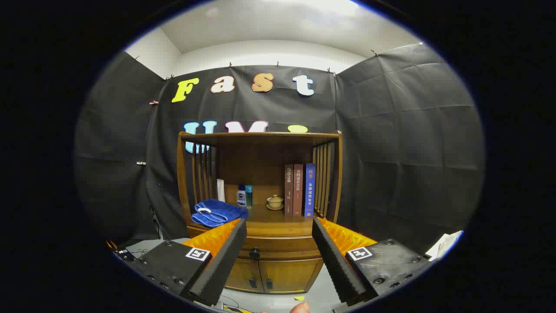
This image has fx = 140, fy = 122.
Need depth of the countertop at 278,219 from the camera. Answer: 56.2 centimetres.
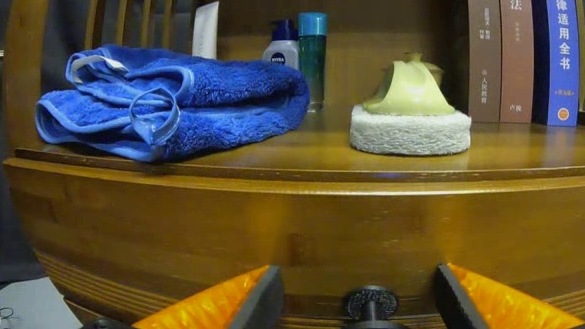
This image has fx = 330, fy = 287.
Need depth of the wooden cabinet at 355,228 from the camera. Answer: 13.0 centimetres.
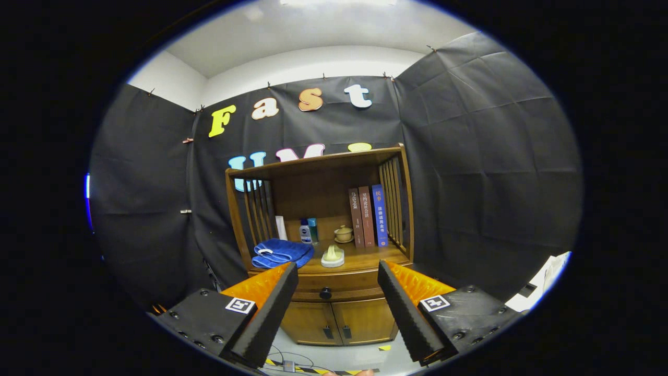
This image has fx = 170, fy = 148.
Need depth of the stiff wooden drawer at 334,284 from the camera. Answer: 46.7 centimetres.
